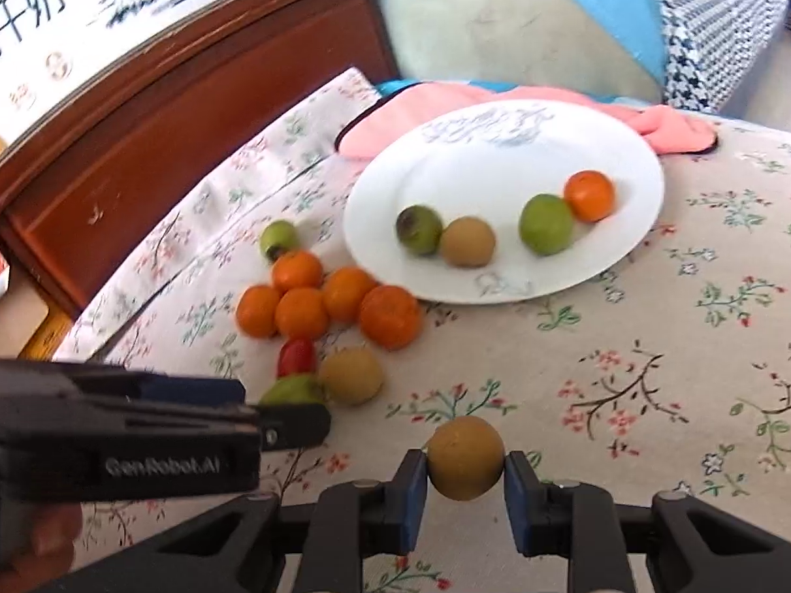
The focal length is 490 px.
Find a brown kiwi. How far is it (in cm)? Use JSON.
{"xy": [465, 457], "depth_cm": 13.6}
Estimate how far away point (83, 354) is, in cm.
30.4
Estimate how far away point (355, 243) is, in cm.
28.8
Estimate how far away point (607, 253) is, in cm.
24.2
